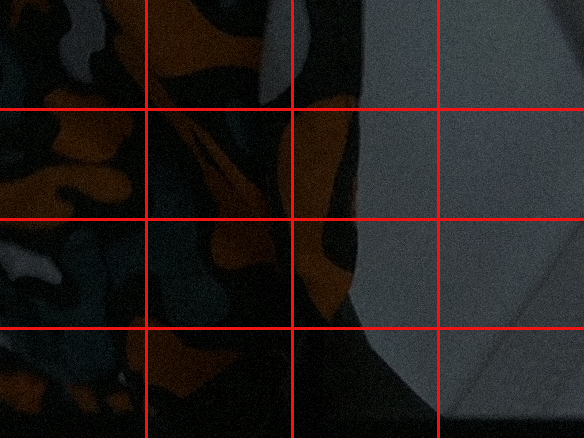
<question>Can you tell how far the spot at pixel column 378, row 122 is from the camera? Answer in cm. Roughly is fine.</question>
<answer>Estimated at 39 centimeters.</answer>
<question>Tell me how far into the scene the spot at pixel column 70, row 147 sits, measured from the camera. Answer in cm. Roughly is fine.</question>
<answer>Estimated at 21 centimeters.</answer>
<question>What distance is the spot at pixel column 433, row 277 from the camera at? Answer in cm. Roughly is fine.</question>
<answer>The camera is 42 centimeters from the spot at pixel column 433, row 277.</answer>
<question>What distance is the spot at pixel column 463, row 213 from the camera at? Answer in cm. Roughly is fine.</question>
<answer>Looks like 43 centimeters.</answer>
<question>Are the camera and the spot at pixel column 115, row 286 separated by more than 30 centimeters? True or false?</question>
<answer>false</answer>
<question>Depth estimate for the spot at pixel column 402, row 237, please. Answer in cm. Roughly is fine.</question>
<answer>Depth: 40 centimeters.</answer>
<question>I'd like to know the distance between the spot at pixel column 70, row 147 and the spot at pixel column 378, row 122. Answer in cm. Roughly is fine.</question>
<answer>They're about 22 centimeters apart.</answer>
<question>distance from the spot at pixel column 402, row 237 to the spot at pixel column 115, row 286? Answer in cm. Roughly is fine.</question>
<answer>Looks like 23 centimeters.</answer>
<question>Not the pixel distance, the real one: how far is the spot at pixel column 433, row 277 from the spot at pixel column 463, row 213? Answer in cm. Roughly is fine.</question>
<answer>My estimate is 5 centimeters.</answer>
